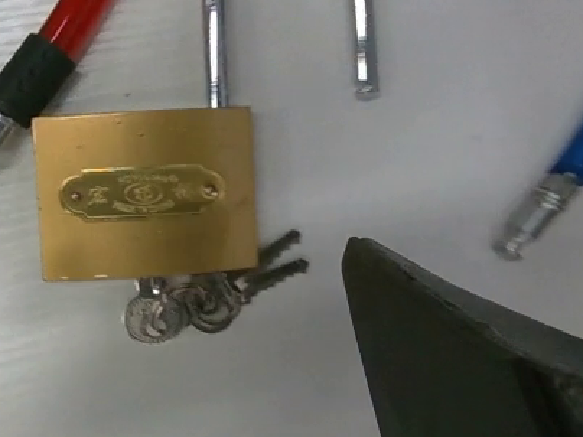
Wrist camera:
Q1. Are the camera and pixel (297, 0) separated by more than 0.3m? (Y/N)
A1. N.

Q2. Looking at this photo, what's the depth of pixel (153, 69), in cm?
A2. 19.3cm.

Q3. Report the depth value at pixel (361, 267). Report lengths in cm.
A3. 14.0cm.

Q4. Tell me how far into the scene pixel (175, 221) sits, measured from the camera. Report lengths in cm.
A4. 18.5cm.

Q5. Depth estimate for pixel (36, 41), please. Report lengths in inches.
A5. 6.8in.

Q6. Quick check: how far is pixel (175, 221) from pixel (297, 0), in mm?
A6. 83mm.

